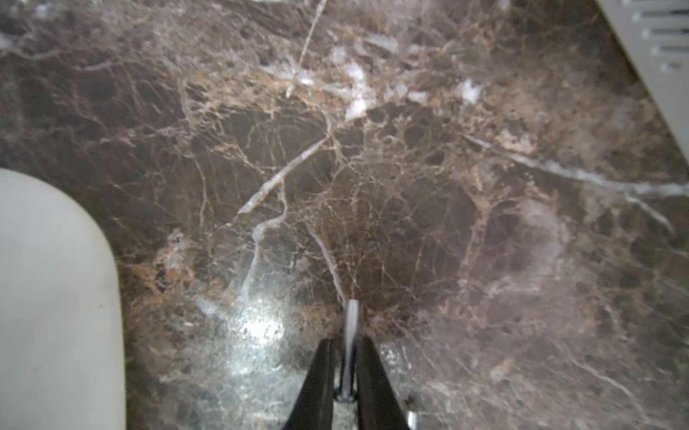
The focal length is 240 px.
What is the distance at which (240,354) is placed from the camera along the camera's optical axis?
0.342ft

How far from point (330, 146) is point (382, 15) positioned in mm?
49

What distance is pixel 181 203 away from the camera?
98 millimetres

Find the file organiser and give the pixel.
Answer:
(659, 48)

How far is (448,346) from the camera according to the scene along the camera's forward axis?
10.4 centimetres

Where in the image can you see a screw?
(352, 346)

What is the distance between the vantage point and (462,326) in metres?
0.103

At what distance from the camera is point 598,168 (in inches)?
3.77

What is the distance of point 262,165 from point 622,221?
0.147 m

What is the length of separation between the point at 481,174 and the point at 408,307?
5.8 cm

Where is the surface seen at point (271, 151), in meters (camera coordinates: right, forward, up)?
(-0.028, 0.096, 0.024)

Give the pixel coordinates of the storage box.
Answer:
(52, 297)

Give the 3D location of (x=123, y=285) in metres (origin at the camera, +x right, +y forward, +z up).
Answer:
(-0.092, 0.102, -0.027)

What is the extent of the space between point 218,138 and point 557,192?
0.137 meters

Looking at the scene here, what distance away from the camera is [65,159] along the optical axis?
0.315ft

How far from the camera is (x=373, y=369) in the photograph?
76mm

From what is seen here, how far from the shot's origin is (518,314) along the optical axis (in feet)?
0.335
